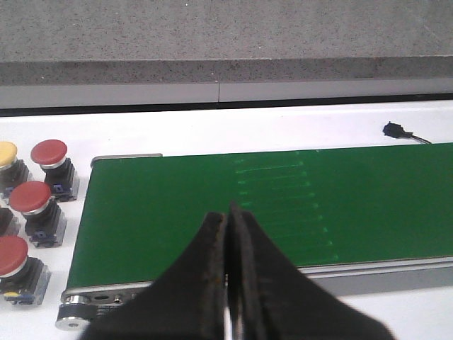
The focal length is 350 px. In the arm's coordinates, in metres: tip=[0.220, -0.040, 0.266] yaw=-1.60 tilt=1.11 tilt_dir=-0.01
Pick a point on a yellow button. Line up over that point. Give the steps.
Yellow button: at (8, 150)
Spot straight below the gripper: below the image
Offset right in the image ≈ -0.244 m
Offset up in the image ≈ 0.219 m
Image right, in the arm's axes = (cos(yaw), sin(yaw)) = (cos(-1.60), sin(-1.60)) = (-0.029, -1.000)
Image up, in the arm's axes = (-sin(yaw), cos(yaw)) = (1.000, -0.029)
Move = offset right · image right + offset up · image up = -0.244 · (-0.029, -1.000) + 0.219 · (1.000, -0.029) = (0.226, 0.238) m
Goal = tip + move = (0.220, -0.040) + (0.226, 0.238) = (0.446, 0.198) m
Distance to move = √(0.226² + 0.238²) = 0.328 m
Lined up before moving (within 0.02 m)? 0.328 ≥ 0.02, so no
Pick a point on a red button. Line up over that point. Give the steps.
Red button: at (47, 152)
Spot straight below the gripper: below the image
Offset right in the image ≈ -0.200 m
Offset up in the image ≈ 0.217 m
Image right, in the arm's axes = (cos(yaw), sin(yaw)) = (cos(-1.60), sin(-1.60)) = (-0.029, -1.000)
Image up, in the arm's axes = (-sin(yaw), cos(yaw)) = (1.000, -0.029)
Move = offset right · image right + offset up · image up = -0.200 · (-0.029, -1.000) + 0.217 · (1.000, -0.029) = (0.223, 0.194) m
Goal = tip + move = (0.220, -0.040) + (0.223, 0.194) = (0.443, 0.154) m
Distance to move = √(0.223² + 0.194²) = 0.296 m
Lined up before moving (within 0.02 m)? 0.296 ≥ 0.02, so no
